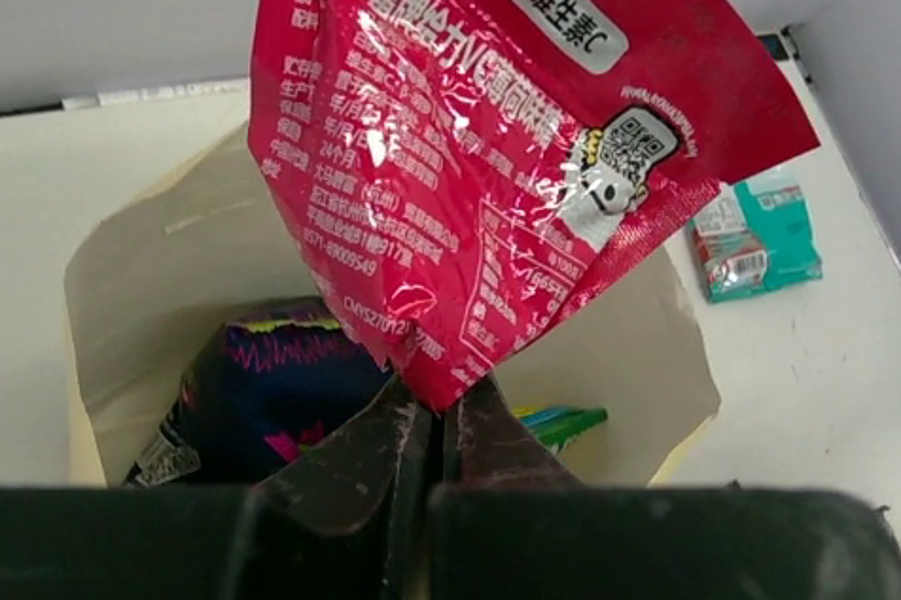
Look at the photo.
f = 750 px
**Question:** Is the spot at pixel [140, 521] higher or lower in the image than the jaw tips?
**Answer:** Lower.

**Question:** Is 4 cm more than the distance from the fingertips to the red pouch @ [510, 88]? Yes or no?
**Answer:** No.

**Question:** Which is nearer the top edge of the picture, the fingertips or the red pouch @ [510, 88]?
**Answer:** The red pouch @ [510, 88].

